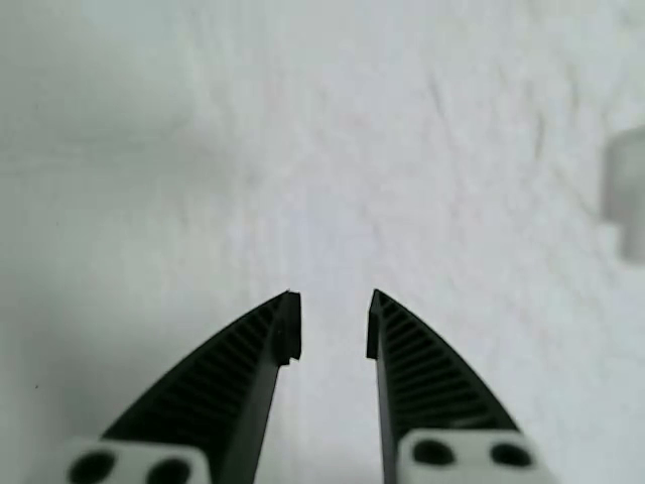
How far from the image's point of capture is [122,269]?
20.4cm

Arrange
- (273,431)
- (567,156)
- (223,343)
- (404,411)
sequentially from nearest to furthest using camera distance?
(404,411), (223,343), (567,156), (273,431)

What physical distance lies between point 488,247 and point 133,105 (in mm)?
156

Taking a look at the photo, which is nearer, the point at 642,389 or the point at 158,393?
the point at 158,393

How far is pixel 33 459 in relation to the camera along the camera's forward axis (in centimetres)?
23.6

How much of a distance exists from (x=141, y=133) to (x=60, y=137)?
0.035 metres

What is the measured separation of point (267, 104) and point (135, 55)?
54mm

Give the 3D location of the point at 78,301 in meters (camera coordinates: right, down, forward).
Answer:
(-0.112, 0.027, 0.210)

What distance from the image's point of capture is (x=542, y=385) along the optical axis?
0.207 meters

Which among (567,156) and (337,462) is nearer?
(567,156)

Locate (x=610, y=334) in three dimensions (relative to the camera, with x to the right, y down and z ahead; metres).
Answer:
(0.125, 0.040, 0.198)

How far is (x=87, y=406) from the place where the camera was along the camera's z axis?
225mm

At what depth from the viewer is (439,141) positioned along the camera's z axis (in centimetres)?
18.0

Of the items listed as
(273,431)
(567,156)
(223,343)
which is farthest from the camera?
(273,431)

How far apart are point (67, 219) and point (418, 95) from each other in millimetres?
157

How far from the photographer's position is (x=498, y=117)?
0.176 meters

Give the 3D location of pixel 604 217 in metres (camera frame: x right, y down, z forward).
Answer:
(0.114, -0.010, 0.184)

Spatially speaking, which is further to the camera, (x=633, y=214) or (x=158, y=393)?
(x=633, y=214)

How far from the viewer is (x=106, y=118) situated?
186mm

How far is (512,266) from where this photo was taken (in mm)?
192

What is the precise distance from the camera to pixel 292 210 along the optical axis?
19.2 cm

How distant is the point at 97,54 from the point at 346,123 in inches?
3.99

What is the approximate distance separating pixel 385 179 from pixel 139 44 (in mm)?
110
